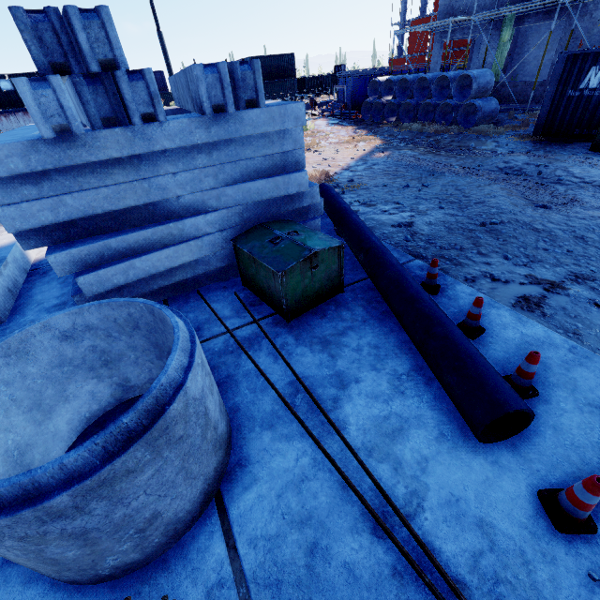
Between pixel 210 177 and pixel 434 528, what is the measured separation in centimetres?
455

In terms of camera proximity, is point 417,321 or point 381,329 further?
point 381,329

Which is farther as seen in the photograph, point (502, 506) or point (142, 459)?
point (502, 506)

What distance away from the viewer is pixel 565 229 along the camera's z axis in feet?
18.0

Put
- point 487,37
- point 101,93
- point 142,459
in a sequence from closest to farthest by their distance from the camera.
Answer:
point 142,459, point 101,93, point 487,37

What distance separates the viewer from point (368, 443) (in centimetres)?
268

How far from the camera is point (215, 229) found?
4.58m

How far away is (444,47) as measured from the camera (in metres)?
39.7

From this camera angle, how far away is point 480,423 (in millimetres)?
2406

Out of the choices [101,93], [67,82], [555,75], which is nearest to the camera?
[101,93]

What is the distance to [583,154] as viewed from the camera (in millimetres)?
9180

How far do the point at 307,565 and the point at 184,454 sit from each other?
44.9 inches

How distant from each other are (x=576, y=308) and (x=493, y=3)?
20313mm

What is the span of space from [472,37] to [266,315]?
26101mm

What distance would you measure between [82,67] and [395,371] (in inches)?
182

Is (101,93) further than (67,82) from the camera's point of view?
No

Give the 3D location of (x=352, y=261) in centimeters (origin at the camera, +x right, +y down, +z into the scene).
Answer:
(92, -69, 529)

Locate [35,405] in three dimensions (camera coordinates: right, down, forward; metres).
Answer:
(-2.25, 0.90, 2.55)

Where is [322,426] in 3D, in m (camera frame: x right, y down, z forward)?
(0.22, 1.20, 2.86)

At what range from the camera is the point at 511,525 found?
7.00 ft

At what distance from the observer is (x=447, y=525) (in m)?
2.16

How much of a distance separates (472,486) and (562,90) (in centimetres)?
1379

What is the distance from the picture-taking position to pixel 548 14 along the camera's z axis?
45.1 feet
